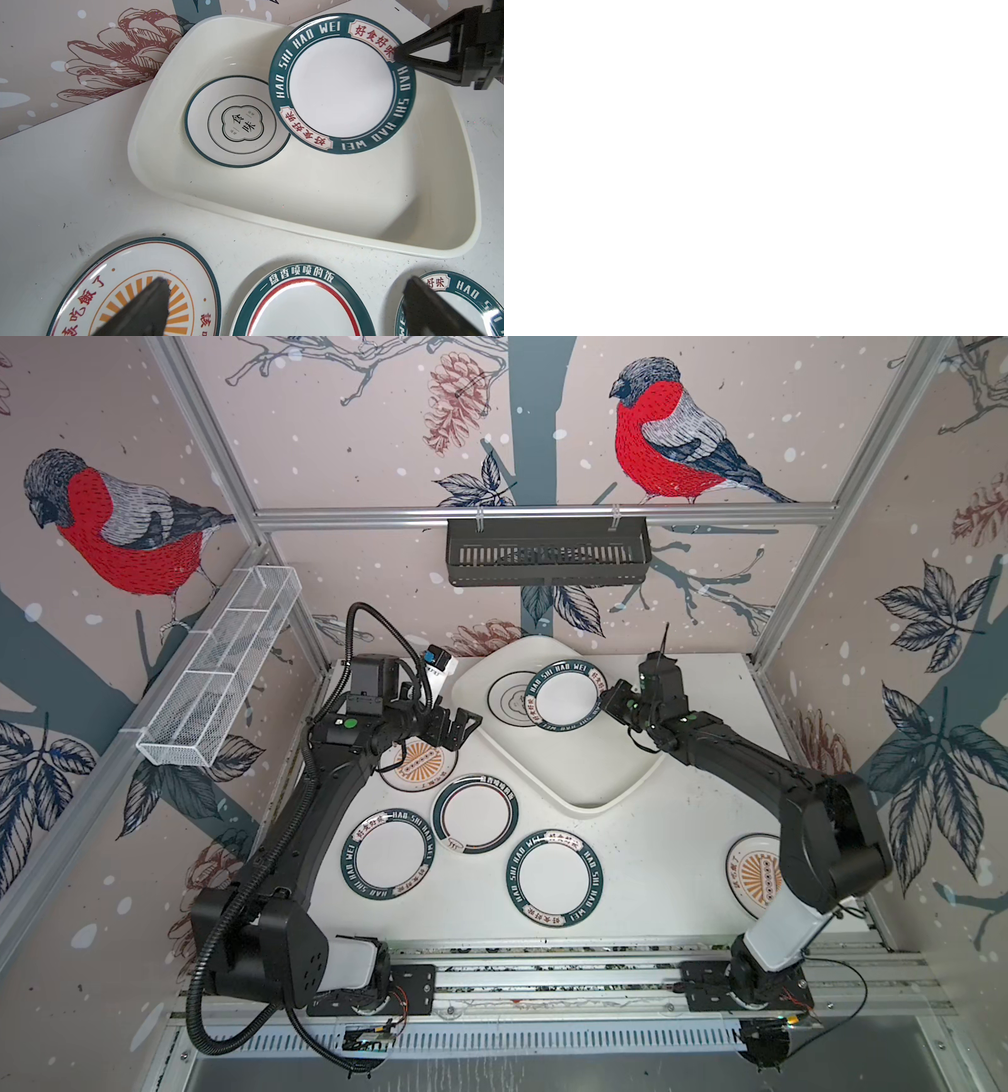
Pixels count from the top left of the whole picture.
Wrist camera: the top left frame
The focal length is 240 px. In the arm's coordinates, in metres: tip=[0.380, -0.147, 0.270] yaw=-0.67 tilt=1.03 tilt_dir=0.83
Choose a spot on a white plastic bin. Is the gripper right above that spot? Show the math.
White plastic bin: at (314, 197)
Where the gripper would land: (259, 304)
Offset right in the image ~ 0.080 m
Offset up in the image ~ 0.137 m
Image right, in the arm's axes = (cos(yaw), sin(yaw)) = (cos(-0.67), sin(-0.67)) = (0.784, -0.621)
Image up, in the arm's axes = (-sin(yaw), cos(yaw)) = (0.621, 0.784)
Move = offset right * image right + offset up * image up = 0.080 * (0.784, -0.621) + 0.137 * (0.621, 0.784) = (0.148, 0.058) m
New position = tip + move = (0.380, -0.147) + (0.148, 0.058) = (0.528, -0.089) m
Length of the move = sqrt(0.148**2 + 0.058**2) = 0.159 m
Lined up (within 0.02 m)? 0.159 >= 0.02, so no
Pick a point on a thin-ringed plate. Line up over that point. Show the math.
Thin-ringed plate: at (237, 122)
Where the gripper would land: (259, 304)
Offset right in the image ~ -0.051 m
Offset up in the image ~ 0.254 m
Image right, in the arm's axes = (cos(yaw), sin(yaw)) = (cos(-0.67), sin(-0.67)) = (0.784, -0.621)
Image up, in the arm's axes = (-sin(yaw), cos(yaw)) = (0.621, 0.784)
Move = offset right * image right + offset up * image up = -0.051 * (0.784, -0.621) + 0.254 * (0.621, 0.784) = (0.118, 0.231) m
New position = tip + move = (0.380, -0.147) + (0.118, 0.231) = (0.498, 0.084) m
Length of the move = sqrt(0.118**2 + 0.231**2) = 0.259 m
Lined up before the move (within 0.02 m)? 0.259 >= 0.02, so no
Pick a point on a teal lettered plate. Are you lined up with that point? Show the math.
Teal lettered plate: at (341, 85)
Where the gripper would land: (259, 304)
Offset right in the image ~ 0.090 m
Offset up in the image ~ 0.229 m
Image right, in the arm's axes = (cos(yaw), sin(yaw)) = (cos(-0.67), sin(-0.67)) = (0.784, -0.621)
Image up, in the arm's axes = (-sin(yaw), cos(yaw)) = (0.621, 0.784)
Move = offset right * image right + offset up * image up = 0.090 * (0.784, -0.621) + 0.229 * (0.621, 0.784) = (0.213, 0.124) m
New position = tip + move = (0.380, -0.147) + (0.213, 0.124) = (0.593, -0.023) m
Length of the move = sqrt(0.213**2 + 0.124**2) = 0.246 m
Lined up (within 0.02 m)? 0.246 >= 0.02, so no
